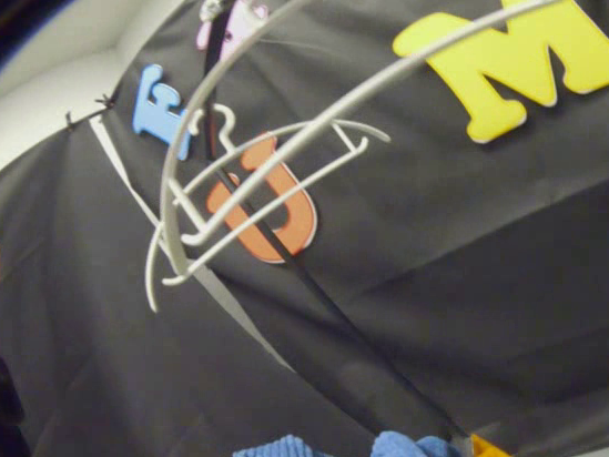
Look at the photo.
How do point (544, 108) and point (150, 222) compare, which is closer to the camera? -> point (544, 108)
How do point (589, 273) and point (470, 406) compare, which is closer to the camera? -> point (589, 273)
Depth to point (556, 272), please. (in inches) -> 23.9
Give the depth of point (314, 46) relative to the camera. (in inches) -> 26.8
